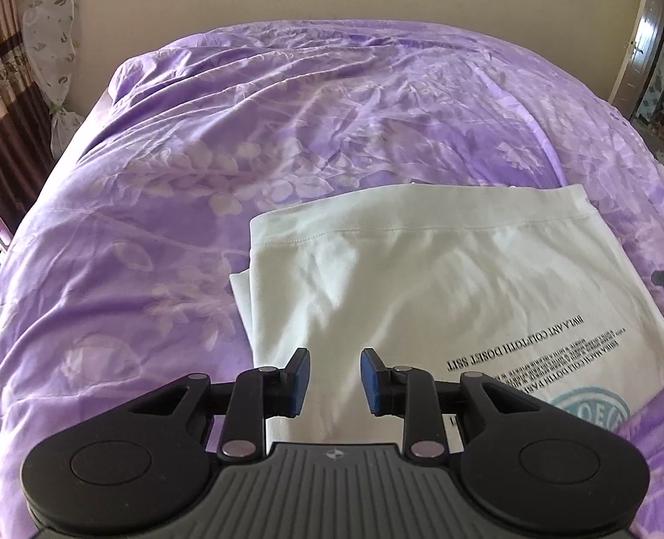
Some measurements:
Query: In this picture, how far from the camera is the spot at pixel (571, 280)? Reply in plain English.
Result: The spot at pixel (571, 280) sits about 0.28 metres away.
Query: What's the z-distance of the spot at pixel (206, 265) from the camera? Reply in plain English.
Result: 0.28 metres.
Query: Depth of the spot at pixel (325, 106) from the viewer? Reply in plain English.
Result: I'd say 0.43 metres.
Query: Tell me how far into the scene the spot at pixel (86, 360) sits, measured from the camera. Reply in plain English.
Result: Roughly 0.19 metres from the viewpoint.
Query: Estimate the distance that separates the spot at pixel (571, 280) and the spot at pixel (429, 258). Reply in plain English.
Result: I'd say 0.17 metres.
